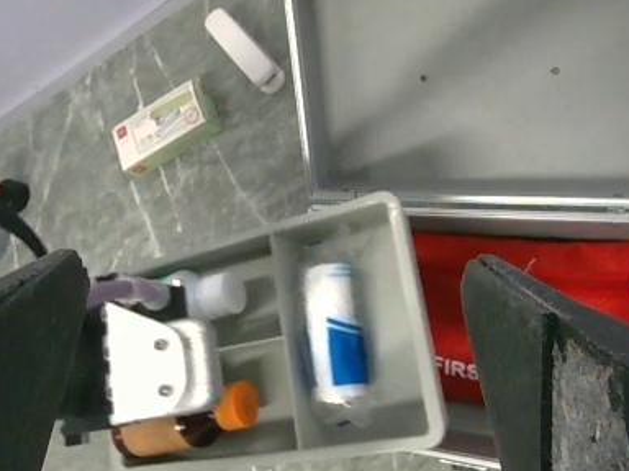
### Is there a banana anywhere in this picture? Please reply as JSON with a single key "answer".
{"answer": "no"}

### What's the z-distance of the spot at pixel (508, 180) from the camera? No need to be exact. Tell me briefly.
Close to 44 centimetres.

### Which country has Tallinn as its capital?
Estonia

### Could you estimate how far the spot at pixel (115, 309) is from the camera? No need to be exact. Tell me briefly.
The spot at pixel (115, 309) sits about 30 centimetres away.

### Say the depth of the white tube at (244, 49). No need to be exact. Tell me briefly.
Approximately 63 centimetres.

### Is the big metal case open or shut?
Open

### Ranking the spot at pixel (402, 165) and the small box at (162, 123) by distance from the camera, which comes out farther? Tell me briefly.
The small box at (162, 123) sits farther back.

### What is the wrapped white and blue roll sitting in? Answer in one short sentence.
It is sitting in a compartment of the grey plastic tray.

